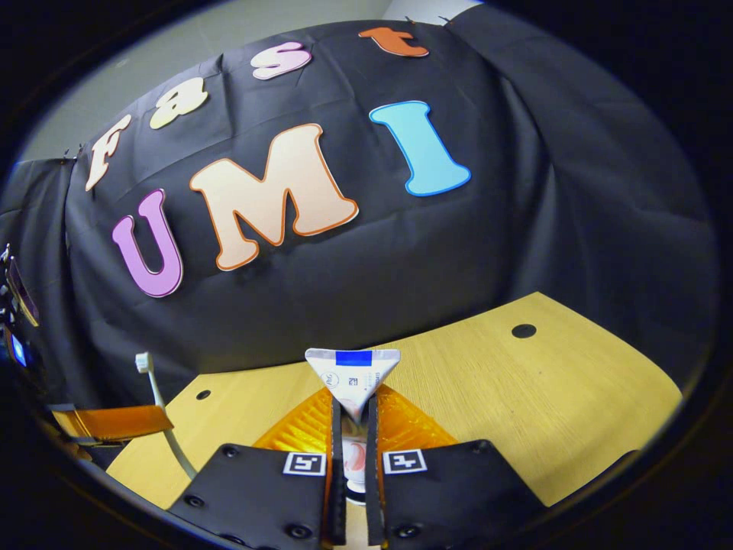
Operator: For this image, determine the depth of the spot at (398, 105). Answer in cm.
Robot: ~46.9 cm
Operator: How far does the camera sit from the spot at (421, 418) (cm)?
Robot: ~9.4 cm
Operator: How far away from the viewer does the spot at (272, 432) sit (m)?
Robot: ~0.080 m
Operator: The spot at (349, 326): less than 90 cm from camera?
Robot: yes
